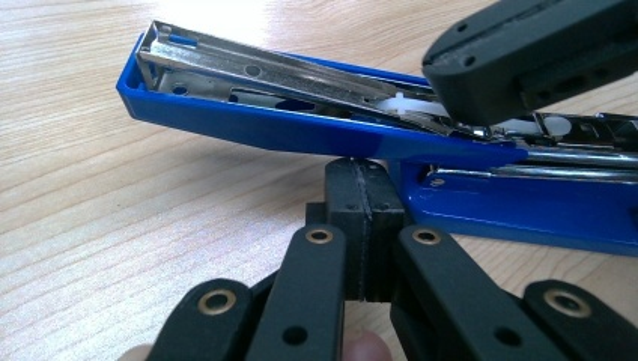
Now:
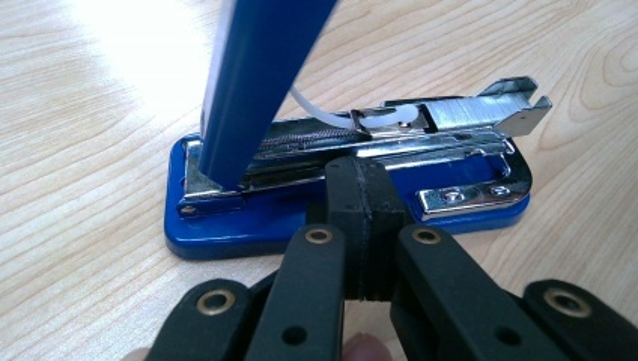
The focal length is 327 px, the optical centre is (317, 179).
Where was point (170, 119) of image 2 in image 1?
hidden
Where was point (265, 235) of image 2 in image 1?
[504, 219]
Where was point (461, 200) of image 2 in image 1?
out of view
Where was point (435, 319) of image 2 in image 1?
on the gripper
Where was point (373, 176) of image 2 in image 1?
on the gripper
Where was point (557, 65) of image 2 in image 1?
out of view
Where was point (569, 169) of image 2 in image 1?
out of view
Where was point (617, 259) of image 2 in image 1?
out of view
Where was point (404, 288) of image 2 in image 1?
on the gripper
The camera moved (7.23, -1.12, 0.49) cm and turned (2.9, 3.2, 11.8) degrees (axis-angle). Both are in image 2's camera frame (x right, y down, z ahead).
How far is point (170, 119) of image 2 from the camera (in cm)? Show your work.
Match in image 1: hidden, so can't triangulate
Depth by eye: about 14.2 cm
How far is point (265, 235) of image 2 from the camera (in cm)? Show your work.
Match in image 1: (504, 219)
Lens distortion: small
Without the rotation = (504, 219) rotated by (-2.9, -3.2, -11.8) degrees = (487, 198)
Parallax in x = 487 - 265 = 222 px
Pixels from centre = 487 - 317 = 170 px
Depth = (focal length * move right - pixels from centre * move ahead) / parallax = (327 * 7.23 - 170 * 0.49) / 222 = (2364.21 - 83.3) / 222 = 2280.91 / 222 = 10.3 cm
